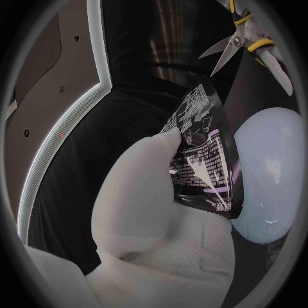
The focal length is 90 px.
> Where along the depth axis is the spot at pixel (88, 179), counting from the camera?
It's roughly 624mm from the lens.
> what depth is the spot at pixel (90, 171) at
Depth: 662mm.
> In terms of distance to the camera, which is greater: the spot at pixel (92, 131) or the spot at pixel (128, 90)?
It's the spot at pixel (128, 90).
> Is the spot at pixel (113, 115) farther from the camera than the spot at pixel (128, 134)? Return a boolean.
True
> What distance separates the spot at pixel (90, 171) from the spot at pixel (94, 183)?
I'd say 110mm.
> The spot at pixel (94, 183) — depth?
Roughly 619mm.
